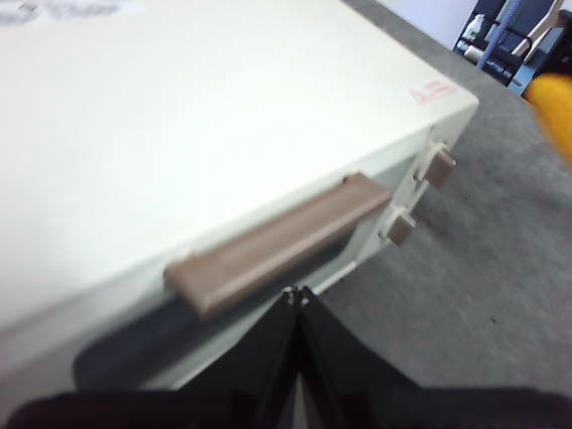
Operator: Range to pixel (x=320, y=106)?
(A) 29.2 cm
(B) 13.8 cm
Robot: A
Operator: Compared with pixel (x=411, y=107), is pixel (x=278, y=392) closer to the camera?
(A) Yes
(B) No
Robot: A
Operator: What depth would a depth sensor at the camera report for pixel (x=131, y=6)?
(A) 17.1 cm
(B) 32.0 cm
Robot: B
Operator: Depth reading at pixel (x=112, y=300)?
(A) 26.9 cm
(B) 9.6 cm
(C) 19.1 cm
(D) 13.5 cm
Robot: C
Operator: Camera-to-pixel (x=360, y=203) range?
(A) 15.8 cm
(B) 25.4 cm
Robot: B
